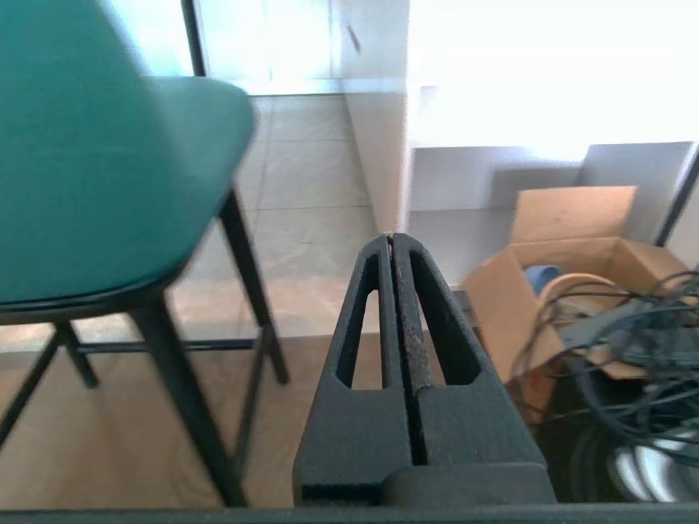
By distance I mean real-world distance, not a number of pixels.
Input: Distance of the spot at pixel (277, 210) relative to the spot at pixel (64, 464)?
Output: About 891 mm.
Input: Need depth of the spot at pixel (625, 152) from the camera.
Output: About 1015 mm.
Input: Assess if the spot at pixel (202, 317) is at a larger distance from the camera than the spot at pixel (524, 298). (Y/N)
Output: Y.
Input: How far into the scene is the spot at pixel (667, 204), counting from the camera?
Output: About 897 mm.
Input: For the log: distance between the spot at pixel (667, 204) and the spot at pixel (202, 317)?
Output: About 1012 mm.
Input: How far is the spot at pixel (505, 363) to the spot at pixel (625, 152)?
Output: About 606 mm.
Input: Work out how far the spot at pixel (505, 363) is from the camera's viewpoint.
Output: About 739 mm.
